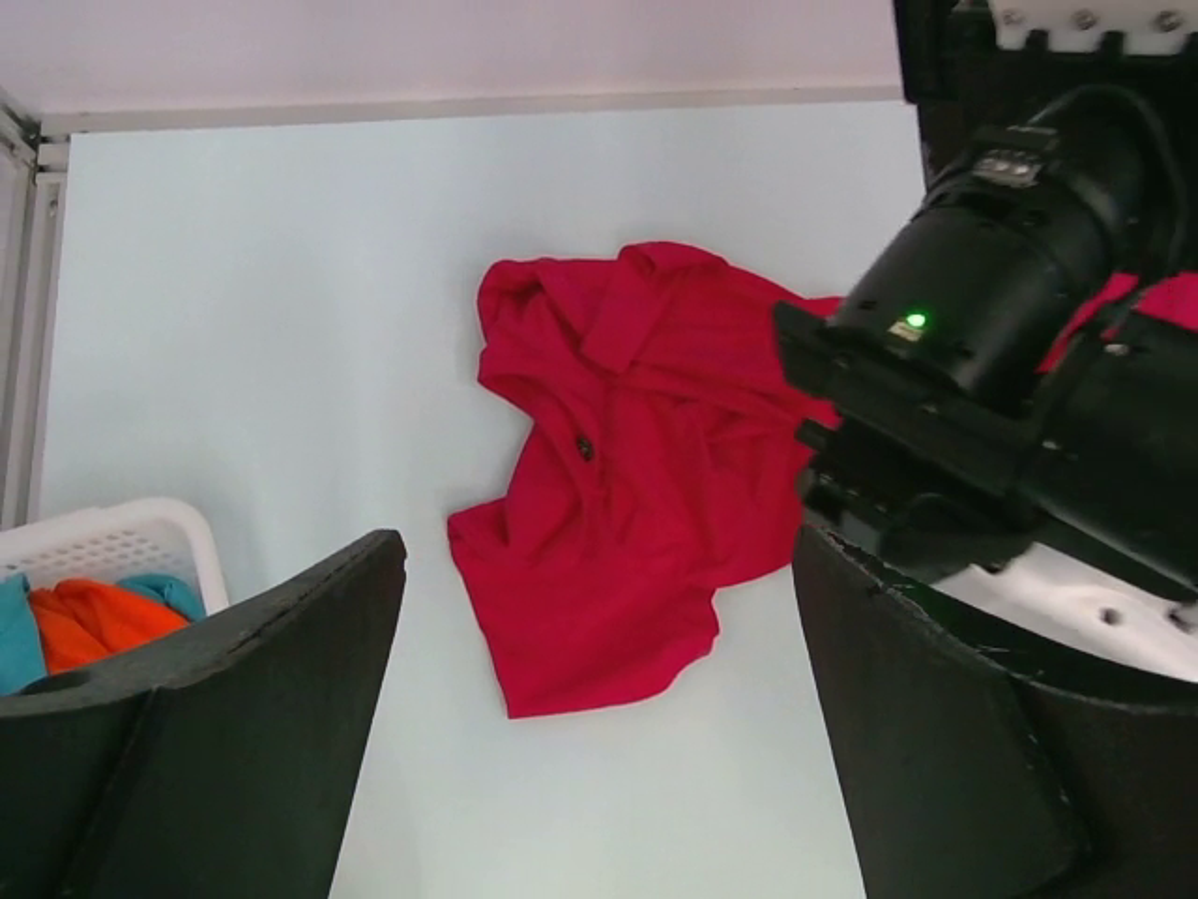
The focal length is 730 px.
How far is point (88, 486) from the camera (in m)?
0.56
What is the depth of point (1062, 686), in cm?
6.9
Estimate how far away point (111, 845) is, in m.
0.06
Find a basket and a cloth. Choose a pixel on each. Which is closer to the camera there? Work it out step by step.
Basket: pixel (135, 538), depth ≈ 47.1 cm
Cloth: pixel (650, 497), depth ≈ 57.3 cm
Compare the depths: 47.1 < 57.3
Closer to the camera: basket
